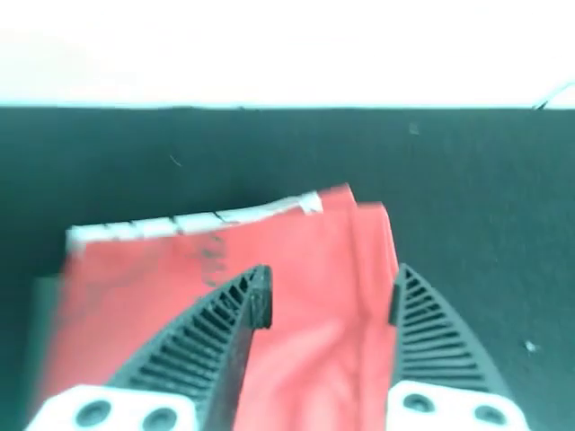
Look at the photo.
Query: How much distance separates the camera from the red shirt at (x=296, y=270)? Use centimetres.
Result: ~27.4cm
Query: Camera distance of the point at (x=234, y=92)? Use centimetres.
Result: ~34.9cm
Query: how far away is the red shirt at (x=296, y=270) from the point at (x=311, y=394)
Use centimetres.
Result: ~7.7cm
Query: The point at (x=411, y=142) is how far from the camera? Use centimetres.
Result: ~35.5cm
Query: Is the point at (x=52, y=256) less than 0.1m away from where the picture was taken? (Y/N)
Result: N
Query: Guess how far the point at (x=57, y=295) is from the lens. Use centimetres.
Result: ~25.4cm
